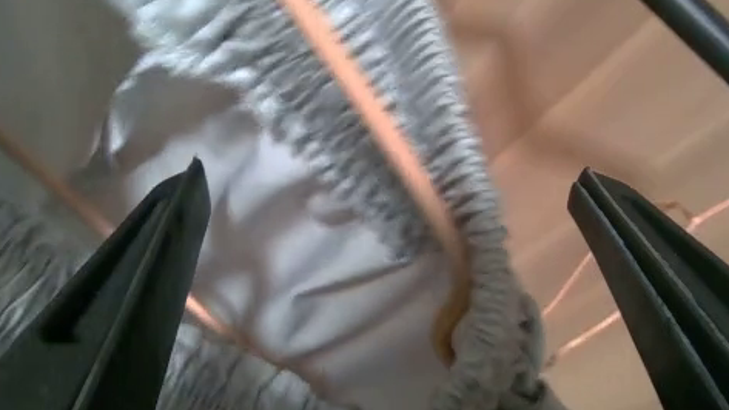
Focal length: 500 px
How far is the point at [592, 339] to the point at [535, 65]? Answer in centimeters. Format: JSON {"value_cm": 37.4}
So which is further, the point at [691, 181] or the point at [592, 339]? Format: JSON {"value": "point at [592, 339]"}
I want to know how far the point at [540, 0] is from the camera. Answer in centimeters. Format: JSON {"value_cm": 49.9}
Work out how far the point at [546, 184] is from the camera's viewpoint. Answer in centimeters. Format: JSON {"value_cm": 58.3}
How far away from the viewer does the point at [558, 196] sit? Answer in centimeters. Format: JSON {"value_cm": 58.9}
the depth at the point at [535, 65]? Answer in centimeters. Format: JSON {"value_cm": 52.3}
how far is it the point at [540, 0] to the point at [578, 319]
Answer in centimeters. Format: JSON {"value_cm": 40.3}
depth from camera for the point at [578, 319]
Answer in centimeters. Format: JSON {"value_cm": 65.7}
